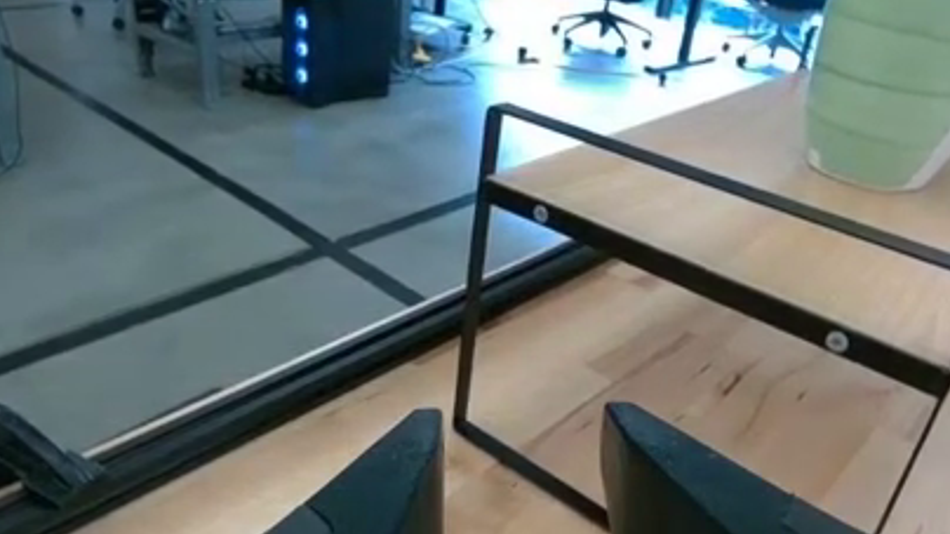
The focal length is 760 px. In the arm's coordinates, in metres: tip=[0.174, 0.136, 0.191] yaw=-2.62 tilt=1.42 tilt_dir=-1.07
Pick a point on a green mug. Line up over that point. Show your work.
Green mug: at (937, 24)
Where the gripper would land: below the image
Offset right in the image: about 0.199 m
Offset up in the image: about 0.262 m
Image right, in the arm's axes = (cos(yaw), sin(yaw)) = (cos(-2.62), sin(-2.62)) = (-0.867, -0.498)
Image up, in the arm's axes = (-sin(yaw), cos(yaw)) = (0.498, -0.867)
Move = offset right * image right + offset up * image up = 0.199 * (-0.867, -0.498) + 0.262 * (0.498, -0.867) = (-0.042, -0.326) m
New position = tip + move = (0.174, 0.136) + (-0.042, -0.326) = (0.132, -0.190) m
Distance to move = sqrt((-0.042)^2 + (-0.326)^2) = 0.329 m
Lined up to begin with (within 0.02 m)? 0.329 >= 0.02, so no
